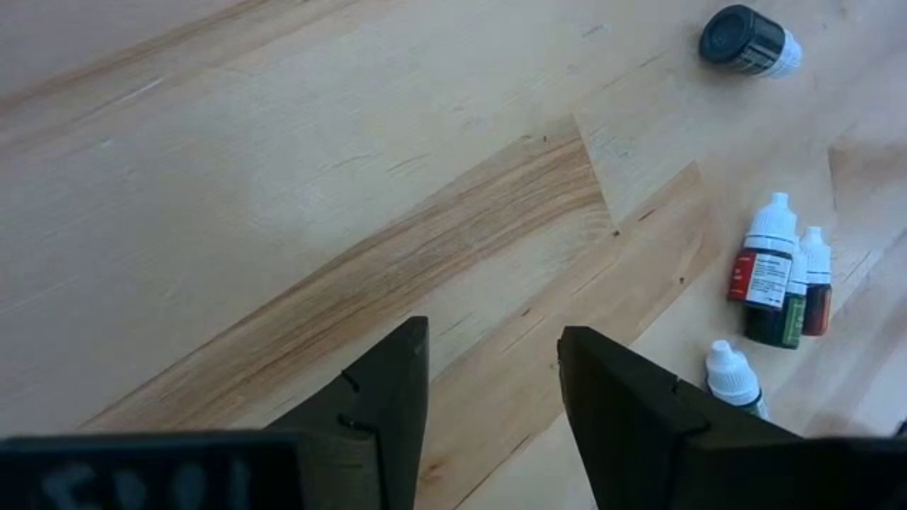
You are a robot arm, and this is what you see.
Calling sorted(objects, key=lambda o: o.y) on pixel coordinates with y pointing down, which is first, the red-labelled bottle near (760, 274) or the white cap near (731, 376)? the red-labelled bottle
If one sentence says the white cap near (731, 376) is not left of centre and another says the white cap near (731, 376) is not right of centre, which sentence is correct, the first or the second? the first
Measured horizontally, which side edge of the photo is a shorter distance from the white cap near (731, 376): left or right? right
